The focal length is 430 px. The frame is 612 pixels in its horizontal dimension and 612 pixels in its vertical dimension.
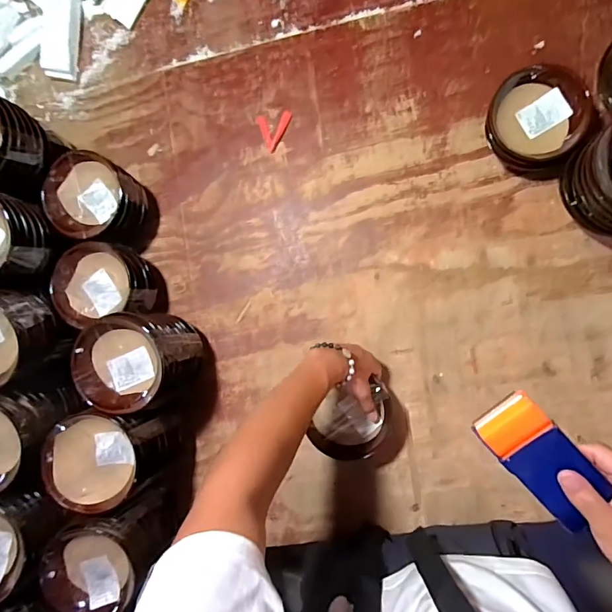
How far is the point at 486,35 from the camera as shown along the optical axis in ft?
2.405

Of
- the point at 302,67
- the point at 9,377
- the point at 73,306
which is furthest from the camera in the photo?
the point at 302,67

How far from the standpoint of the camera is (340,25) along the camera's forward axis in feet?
2.506

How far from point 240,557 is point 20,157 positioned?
2.112ft

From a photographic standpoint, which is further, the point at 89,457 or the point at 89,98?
the point at 89,98

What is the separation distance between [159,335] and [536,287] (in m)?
0.614

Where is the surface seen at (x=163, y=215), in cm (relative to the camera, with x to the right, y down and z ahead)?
(-27.1, -17.3, 81.1)

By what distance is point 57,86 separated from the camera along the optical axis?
0.847 m

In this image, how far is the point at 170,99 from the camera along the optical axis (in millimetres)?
811

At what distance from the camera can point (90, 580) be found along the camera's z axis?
63.1cm

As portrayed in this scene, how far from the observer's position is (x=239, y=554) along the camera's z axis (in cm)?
32.7

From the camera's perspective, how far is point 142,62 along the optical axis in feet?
2.711

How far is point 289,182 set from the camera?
77.6 cm

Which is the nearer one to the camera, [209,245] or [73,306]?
[73,306]

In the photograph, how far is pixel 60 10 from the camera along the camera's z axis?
818 mm

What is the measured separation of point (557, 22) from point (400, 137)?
31.1 centimetres

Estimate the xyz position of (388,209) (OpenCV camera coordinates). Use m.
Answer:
(0.146, -0.169, 0.748)

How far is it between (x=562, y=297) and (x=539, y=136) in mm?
261

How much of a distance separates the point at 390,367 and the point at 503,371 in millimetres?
190

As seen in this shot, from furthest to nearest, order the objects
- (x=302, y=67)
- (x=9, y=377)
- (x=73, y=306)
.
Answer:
(x=302, y=67) → (x=73, y=306) → (x=9, y=377)

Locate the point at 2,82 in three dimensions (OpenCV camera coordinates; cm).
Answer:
(-60.8, -44.7, 85.3)

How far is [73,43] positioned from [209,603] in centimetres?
97.3
